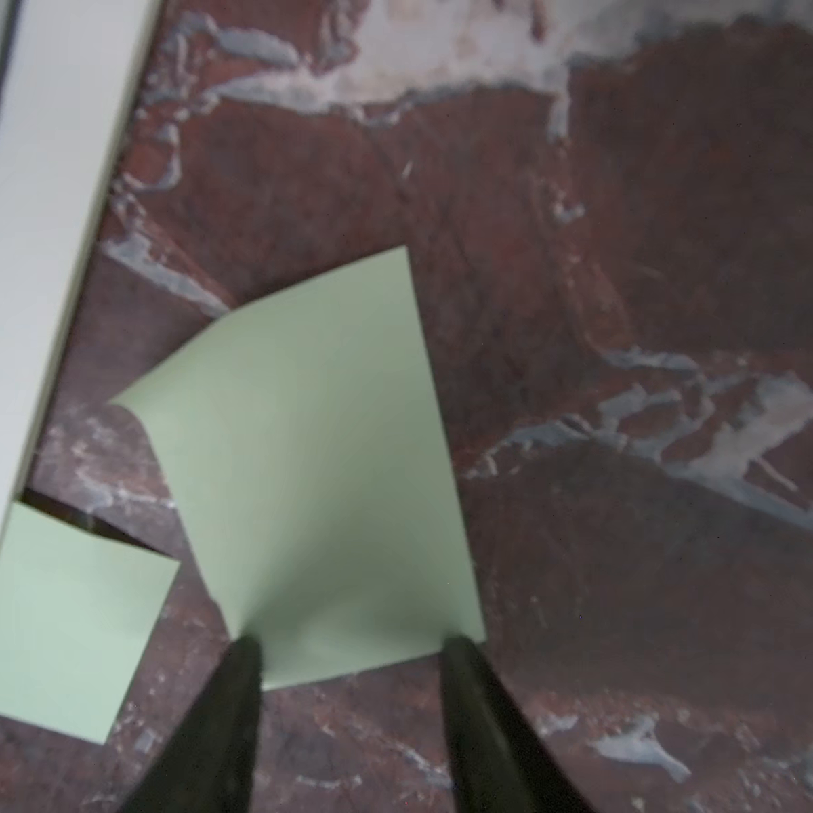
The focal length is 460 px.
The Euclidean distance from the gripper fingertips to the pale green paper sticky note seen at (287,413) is 5.2 cm.
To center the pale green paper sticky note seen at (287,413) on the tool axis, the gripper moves 1.2 cm left and 5.0 cm up.
